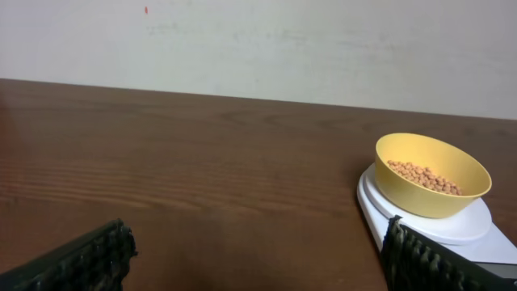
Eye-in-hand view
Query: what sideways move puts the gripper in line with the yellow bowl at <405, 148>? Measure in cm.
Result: About 19.4 cm to the right, I think.
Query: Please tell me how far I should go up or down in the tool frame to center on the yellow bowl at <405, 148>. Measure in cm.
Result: The gripper should go 8.5 cm down.
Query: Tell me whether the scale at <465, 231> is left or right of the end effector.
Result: Right, as far as I can tell.
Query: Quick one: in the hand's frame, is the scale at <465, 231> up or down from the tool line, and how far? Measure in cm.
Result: It's 12.9 cm down in the gripper's frame.
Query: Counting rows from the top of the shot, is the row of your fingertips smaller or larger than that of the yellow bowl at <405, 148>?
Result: The row number is larger for the fingertips.
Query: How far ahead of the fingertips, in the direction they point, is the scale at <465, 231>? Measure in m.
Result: 0.136 m.
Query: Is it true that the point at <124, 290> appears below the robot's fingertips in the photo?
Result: Yes.
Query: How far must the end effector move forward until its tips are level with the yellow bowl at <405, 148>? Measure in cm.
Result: Approx. 24.4 cm.
